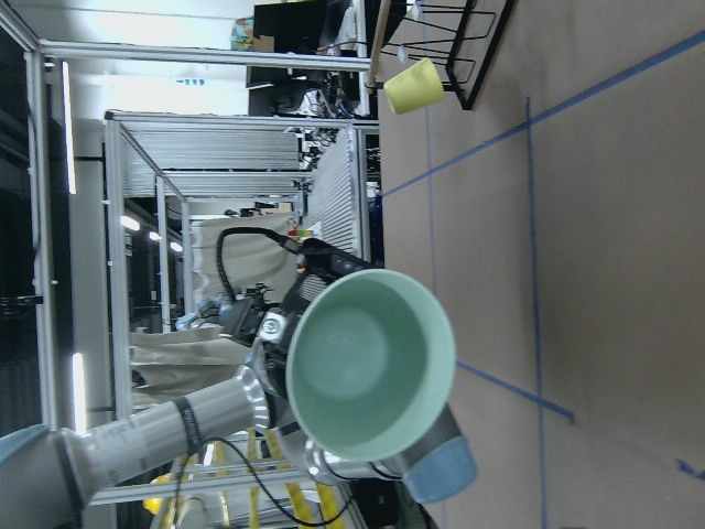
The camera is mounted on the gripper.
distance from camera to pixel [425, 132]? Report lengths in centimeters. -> Its depth is about 113.8 cm.
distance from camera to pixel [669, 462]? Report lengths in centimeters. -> Its depth is about 50.6 cm.
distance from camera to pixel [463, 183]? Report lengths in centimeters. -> Its depth is about 95.4 cm.
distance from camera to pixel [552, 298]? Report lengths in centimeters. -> Its depth is about 69.3 cm.
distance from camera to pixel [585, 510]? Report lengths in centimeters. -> Its depth is about 64.1 cm.
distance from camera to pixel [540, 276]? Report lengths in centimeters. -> Its depth is about 71.7 cm.
